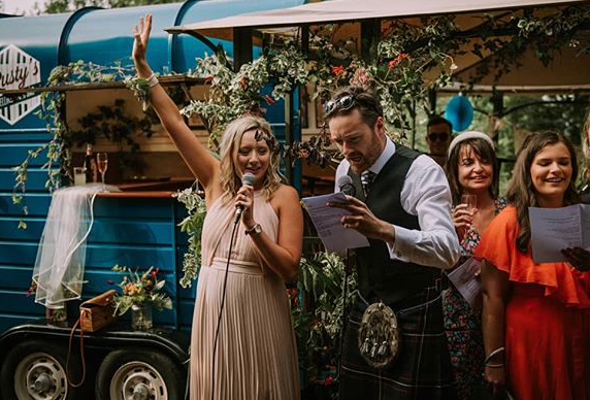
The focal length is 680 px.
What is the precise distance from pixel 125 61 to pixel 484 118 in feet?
41.1

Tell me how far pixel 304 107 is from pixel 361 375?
3.80m

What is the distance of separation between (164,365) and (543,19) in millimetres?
3361

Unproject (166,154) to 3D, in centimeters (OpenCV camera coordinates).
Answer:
(-132, -47, 701)

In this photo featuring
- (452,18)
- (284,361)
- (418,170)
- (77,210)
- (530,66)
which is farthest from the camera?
(530,66)

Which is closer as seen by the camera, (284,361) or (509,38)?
(284,361)

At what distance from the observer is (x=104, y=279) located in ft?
17.7

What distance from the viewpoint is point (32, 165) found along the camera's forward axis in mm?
5733

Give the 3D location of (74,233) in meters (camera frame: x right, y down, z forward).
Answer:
(-1.72, 0.26, 5.34)

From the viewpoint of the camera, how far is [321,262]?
4.46 m

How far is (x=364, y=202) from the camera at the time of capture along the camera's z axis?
2944 millimetres

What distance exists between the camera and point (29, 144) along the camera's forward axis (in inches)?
227

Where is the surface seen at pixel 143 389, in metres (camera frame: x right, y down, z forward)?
(-1.09, 1.36, 4.94)

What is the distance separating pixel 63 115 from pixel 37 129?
0.30 metres

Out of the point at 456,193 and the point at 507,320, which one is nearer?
the point at 507,320

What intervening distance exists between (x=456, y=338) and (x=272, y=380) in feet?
3.20

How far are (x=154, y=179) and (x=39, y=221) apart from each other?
4.37ft

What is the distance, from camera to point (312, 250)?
14.8 feet

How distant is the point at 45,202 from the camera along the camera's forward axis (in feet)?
18.6

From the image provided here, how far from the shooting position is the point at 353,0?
14.5ft

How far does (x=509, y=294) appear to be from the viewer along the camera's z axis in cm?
332

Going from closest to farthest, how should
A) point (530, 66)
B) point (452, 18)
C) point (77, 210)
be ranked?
1. point (452, 18)
2. point (77, 210)
3. point (530, 66)

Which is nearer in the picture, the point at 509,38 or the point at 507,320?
the point at 507,320
